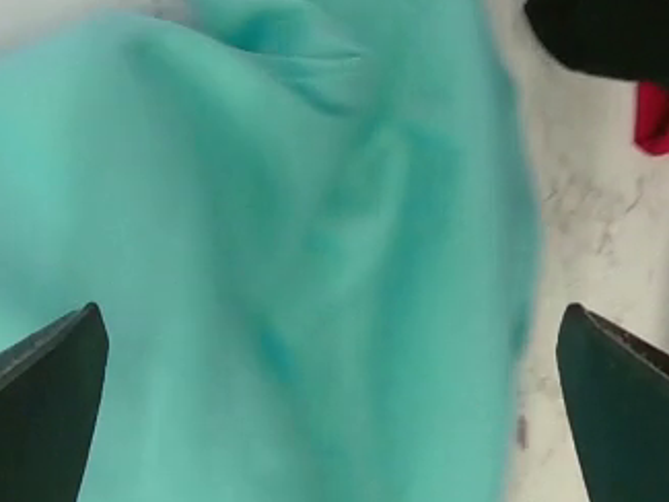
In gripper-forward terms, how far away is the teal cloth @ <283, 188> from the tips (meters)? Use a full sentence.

Measured along the approach axis, the fingertips are short of the teal cloth @ <283, 188> by 0.082 meters.

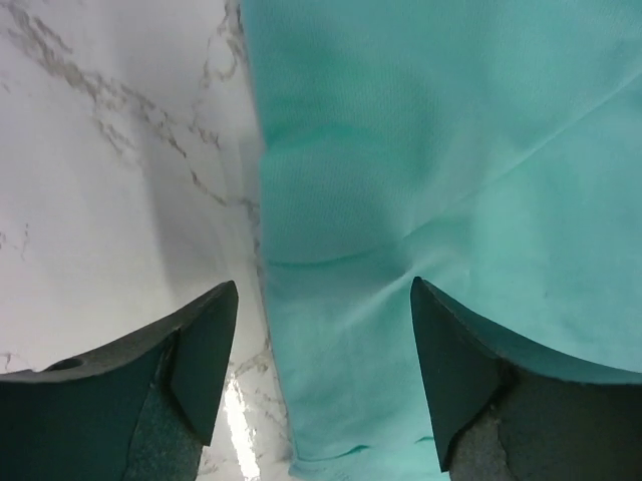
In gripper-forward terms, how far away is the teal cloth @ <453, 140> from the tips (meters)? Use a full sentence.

Measured along the approach axis, the fingertips are short of the teal cloth @ <453, 140> by 0.047 meters.

